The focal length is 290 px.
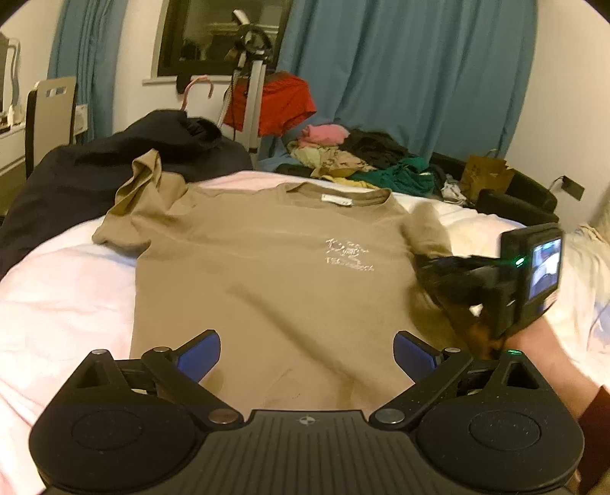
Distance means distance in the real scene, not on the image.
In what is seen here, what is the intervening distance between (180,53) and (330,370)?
1799 millimetres

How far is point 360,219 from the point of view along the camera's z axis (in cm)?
44.5

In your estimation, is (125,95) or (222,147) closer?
(222,147)

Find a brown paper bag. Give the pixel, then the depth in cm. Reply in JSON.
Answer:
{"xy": [486, 175], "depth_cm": 134.0}

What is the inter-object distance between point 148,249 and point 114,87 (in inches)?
63.59

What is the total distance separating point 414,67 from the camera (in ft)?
4.00

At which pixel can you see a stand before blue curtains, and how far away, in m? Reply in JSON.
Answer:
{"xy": [400, 76], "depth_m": 1.256}

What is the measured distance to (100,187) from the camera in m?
0.33

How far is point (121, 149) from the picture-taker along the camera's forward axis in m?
0.35

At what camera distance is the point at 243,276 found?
0.958 ft

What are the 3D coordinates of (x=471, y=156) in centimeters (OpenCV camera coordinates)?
(96.4, -63.0, 137.0)

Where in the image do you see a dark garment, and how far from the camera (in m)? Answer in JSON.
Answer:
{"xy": [114, 160], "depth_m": 0.353}

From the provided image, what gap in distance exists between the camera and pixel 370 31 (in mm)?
1084

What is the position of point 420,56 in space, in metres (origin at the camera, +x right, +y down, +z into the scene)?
(0.643, -1.166, 1.178)

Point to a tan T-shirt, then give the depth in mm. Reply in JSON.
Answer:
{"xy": [266, 266], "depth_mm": 313}

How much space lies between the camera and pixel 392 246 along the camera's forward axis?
38.2cm

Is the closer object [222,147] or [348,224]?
[348,224]

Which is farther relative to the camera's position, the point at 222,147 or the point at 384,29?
the point at 384,29

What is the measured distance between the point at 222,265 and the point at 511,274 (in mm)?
280

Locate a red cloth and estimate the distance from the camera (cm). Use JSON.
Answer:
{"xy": [282, 102], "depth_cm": 104.2}

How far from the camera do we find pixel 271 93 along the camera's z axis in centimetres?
102.1

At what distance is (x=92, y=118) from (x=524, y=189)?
2.58 metres
